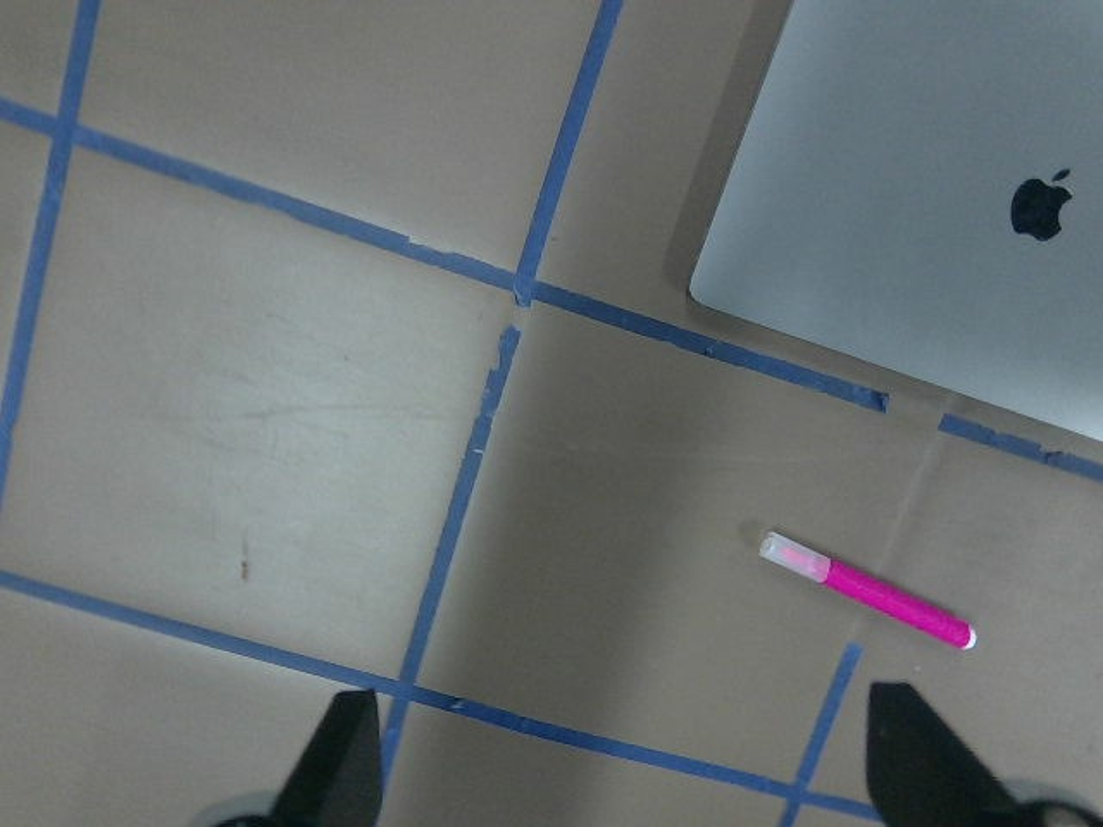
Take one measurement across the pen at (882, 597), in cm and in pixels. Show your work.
Real span: about 14.0 cm
Edges: (762, 540), (975, 641)
Span in pixels = sqrt((975 - 762)^2 + (641 - 540)^2) = 236 px
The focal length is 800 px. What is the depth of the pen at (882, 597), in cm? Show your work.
Distance from the camera = focal length * real span / span in pixels = 800 * 14.0 / 236 = 47.5 cm
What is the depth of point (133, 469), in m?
0.432
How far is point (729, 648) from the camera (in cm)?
46.0
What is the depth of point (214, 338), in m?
0.419
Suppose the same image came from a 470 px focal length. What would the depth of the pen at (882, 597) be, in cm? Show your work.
Distance from the camera = focal length * real span / span in pixels = 470 * 14.0 / 236 = 27.9 cm
